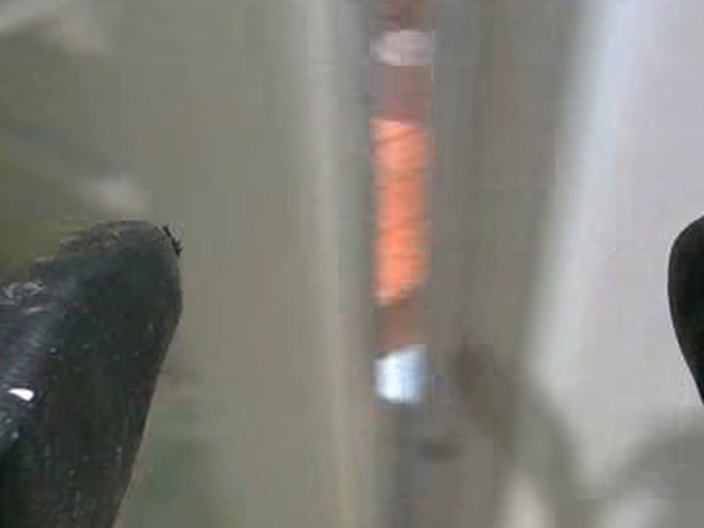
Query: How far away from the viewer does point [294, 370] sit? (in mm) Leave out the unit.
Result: 309
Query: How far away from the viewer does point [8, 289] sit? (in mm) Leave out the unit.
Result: 76
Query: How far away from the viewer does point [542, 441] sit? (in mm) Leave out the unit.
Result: 269
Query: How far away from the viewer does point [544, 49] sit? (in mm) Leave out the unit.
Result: 178
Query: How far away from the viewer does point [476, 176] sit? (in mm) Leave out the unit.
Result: 209
